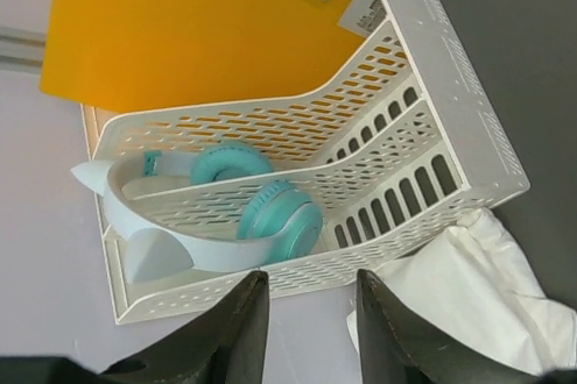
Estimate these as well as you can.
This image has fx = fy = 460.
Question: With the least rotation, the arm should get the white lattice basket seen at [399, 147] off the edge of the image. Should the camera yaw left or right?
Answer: Left

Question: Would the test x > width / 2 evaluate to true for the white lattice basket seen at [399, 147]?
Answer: Yes

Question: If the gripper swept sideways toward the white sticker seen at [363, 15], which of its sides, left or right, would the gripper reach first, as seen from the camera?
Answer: Left

